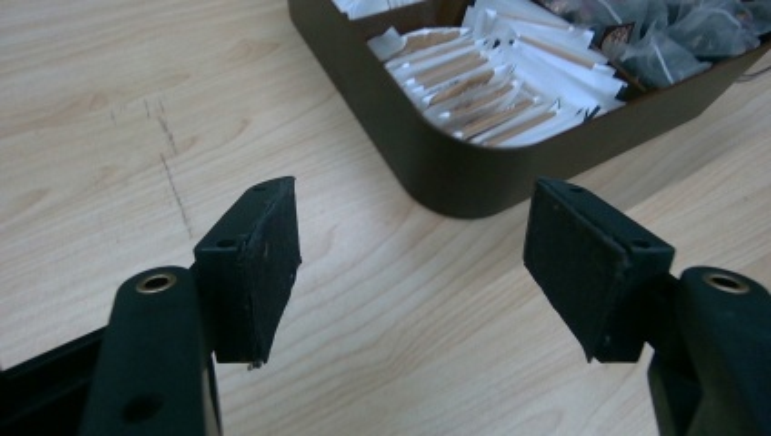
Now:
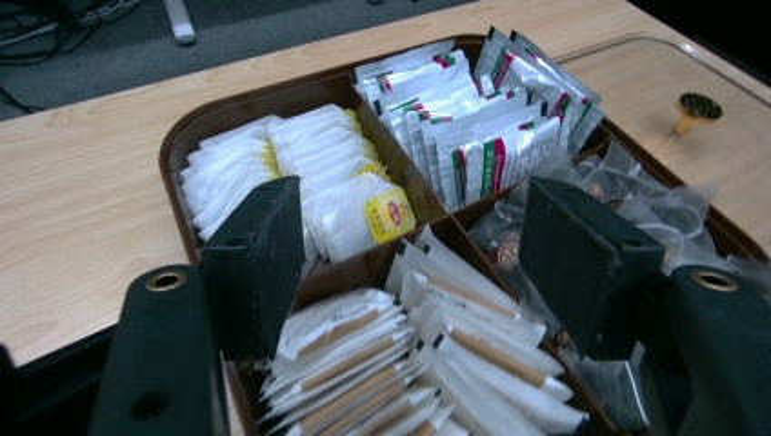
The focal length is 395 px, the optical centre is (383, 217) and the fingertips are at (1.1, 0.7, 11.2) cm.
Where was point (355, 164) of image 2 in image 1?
out of view
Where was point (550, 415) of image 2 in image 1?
[597, 84]
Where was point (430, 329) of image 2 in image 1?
[504, 37]
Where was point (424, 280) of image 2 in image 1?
[494, 14]
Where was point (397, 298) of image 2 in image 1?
[472, 29]
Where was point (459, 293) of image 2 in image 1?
[524, 20]
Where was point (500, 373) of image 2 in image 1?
[560, 60]
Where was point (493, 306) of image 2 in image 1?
[552, 24]
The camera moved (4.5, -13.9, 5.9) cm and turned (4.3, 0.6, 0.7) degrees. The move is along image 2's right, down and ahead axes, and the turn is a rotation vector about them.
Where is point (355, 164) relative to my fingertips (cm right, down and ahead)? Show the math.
Same point in image 1: out of view, so can't triangulate
Depth ≈ 24.7 cm
Right of the camera = (x − centre x) × depth / focal length = (355 − 383) × 24.7 / 395 = -1.8 cm
Down from the camera = (y − centre y) × depth / focal length = (164 − 217) × 24.7 / 395 = -3.3 cm
Offset = (right, down, depth) − fingertips = (-1.8, -3.3, 24.7) − (1.1, 0.7, 11.2) = (-2.9, -4.0, 13.5) cm
Between the fingers? no
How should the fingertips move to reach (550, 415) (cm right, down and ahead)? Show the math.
Same point in image 1: (597, 84)
Lens distortion: small
Without the rotation = (597, 84) rotated by (-4.3, -0.6, -0.7) degrees = (586, 114)
Parallax in y = 114 − 415 = -301 px
Pixels from centre = 114 − 217 = -103 px
Depth = (focal length × move down − pixels from centre × move ahead) / parallax = (395 × (-13.9) − (-103) × 5.9) / (-301) = (-5490.5 − (-607.7)) / (-301) = -4882.8 / (-301) = 16.2 cm
Right of the camera = (x − centre x) × depth / focal length = (550 − 383) × 16.2 / 395 = 6.8 cm
Down from the camera = (y − centre y) × depth / focal length = (415 − 217) × 16.2 / 395 = 8.1 cm
Offset = (right, down, depth) − fingertips = (6.8, 8.1, 16.2) − (1.1, 0.7, 11.2) = (5.7, 7.4, 5.0) cm
Between the fingers? no
